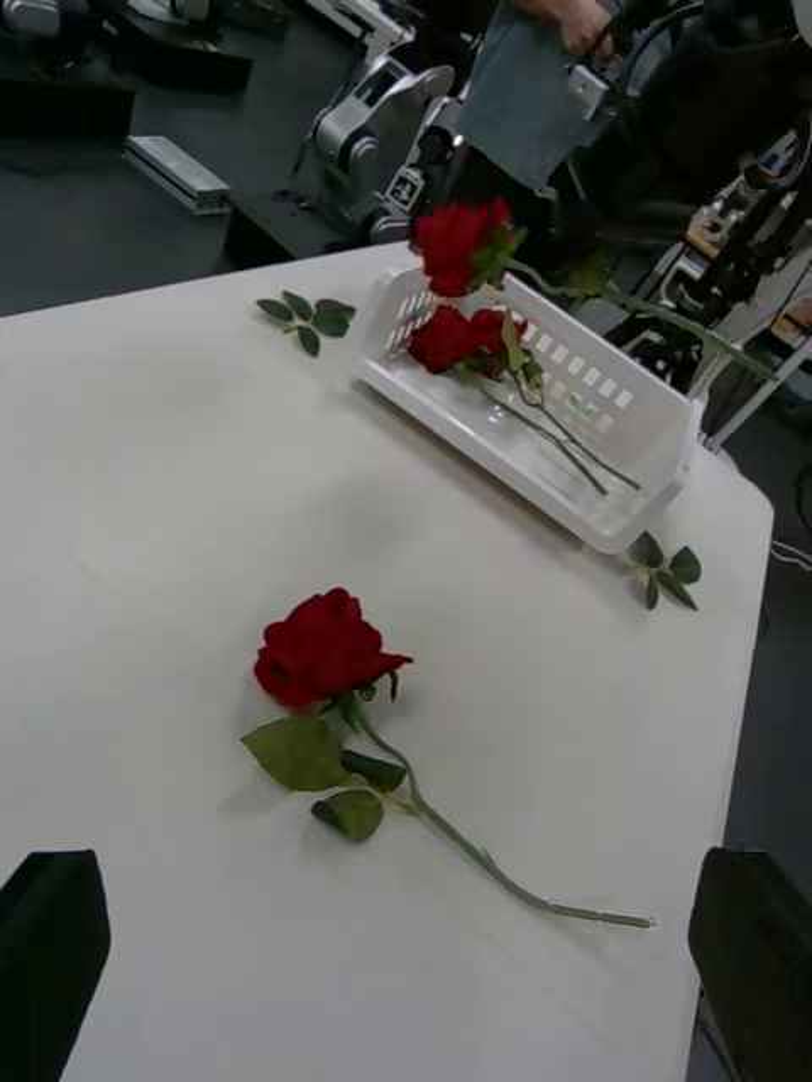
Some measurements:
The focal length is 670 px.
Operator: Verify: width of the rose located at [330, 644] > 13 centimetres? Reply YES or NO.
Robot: NO
